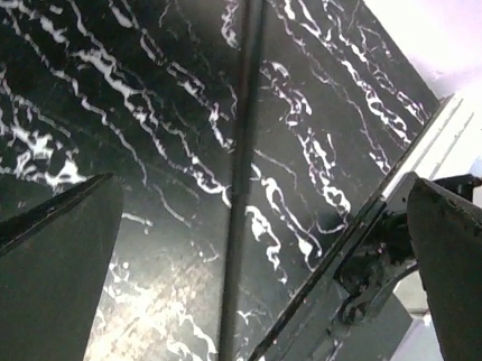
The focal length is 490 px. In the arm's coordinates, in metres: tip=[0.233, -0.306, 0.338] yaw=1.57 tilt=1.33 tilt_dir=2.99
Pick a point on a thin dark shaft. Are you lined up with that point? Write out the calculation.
Thin dark shaft: pixel (242, 153)
Spot straight below the gripper: (62, 280)
Error right in the image ≈ 0.163 m
Error up in the image ≈ 0.143 m
Image right, in the arm's axes = (cos(yaw), sin(yaw)) = (cos(1.57), sin(1.57)) = (0.001, 1.000)
Image up, in the arm's axes = (-sin(yaw), cos(yaw)) = (-1.000, 0.001)
Move = error right × image right + error up × image up = 0.163 × (0.001, 1.000) + 0.143 × (-1.000, 0.001) = (-0.143, 0.163) m
New position = tip + move = (0.233, -0.306) + (-0.143, 0.163) = (0.090, -0.143) m
Distance to move = √((-0.143)² + 0.163²) = 0.217 m
Lined up (within 0.02 m)? 0.217 ≥ 0.02, so no
